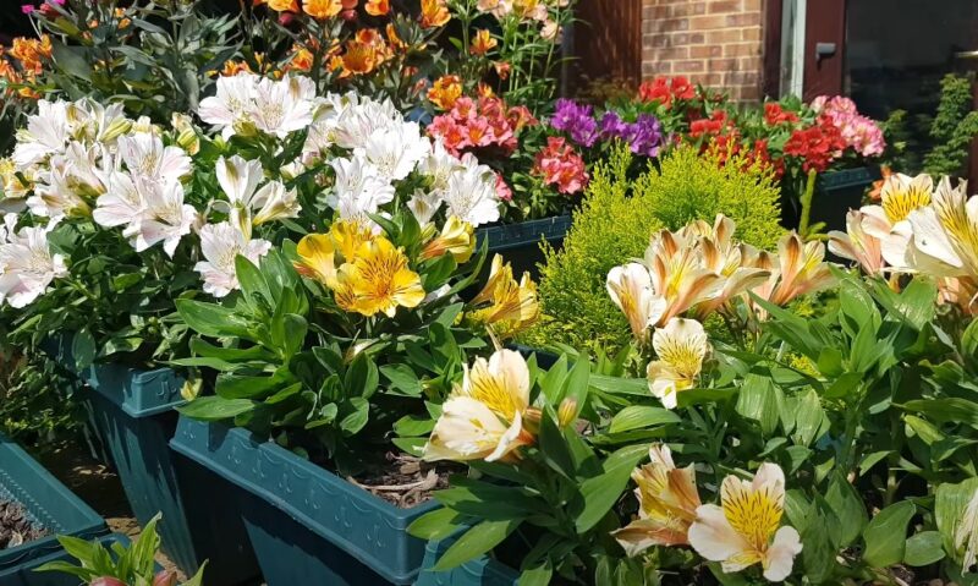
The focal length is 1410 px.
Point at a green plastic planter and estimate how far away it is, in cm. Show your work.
Location: (525, 241)
Edge pixels: (479, 245), (569, 229)
Apparent size = sqrt((569 - 479)^2 + (245 - 229)^2) = 91 px
Actual size: about 15.9 cm
Depth = focal length * actual size / apparent size = 1410 * 15.9 / 91 = 246.4 cm
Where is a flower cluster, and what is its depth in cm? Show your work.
Location: (704, 291)
Edge pixels: (631, 328), (817, 242)
Apparent size = sqrt((817 - 631)^2 + (328 - 242)^2) = 205 px
Actual size: about 16.1 cm
Depth = focal length * actual size / apparent size = 1410 * 16.1 / 205 = 110.7 cm
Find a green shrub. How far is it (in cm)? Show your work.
Location: (631, 230)
Edge pixels: (523, 340), (743, 162)
Apparent size = sqrt((743 - 523)^2 + (340 - 162)^2) = 283 px
Actual size: about 39.4 cm
Depth = focal length * actual size / apparent size = 1410 * 39.4 / 283 = 196.3 cm
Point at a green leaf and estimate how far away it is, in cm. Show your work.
Location: (606, 486)
Edge pixels: (577, 531), (636, 445)
Apparent size = sqrt((636 - 577)^2 + (531 - 445)^2) = 104 px
Actual size: about 7.7 cm
Depth = focal length * actual size / apparent size = 1410 * 7.7 / 104 = 104.4 cm
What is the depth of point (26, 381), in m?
1.970
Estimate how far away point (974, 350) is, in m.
1.038
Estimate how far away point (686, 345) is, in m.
1.057
